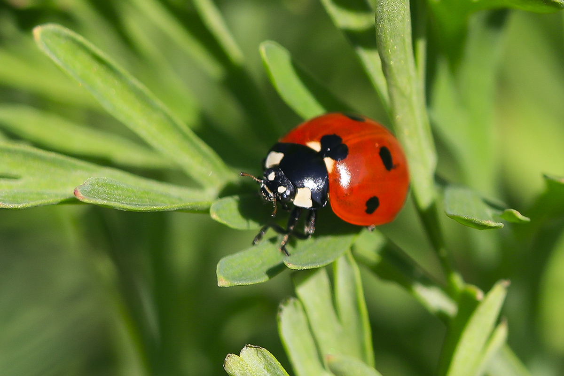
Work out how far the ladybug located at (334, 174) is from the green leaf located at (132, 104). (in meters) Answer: Roughly 0.011 meters.
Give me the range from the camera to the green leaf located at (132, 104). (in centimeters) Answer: It's about 3.1 centimeters away.
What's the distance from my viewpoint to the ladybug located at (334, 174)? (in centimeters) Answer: Roughly 3.6 centimeters.
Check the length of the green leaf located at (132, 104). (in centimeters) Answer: About 1.0 centimeters, I think.
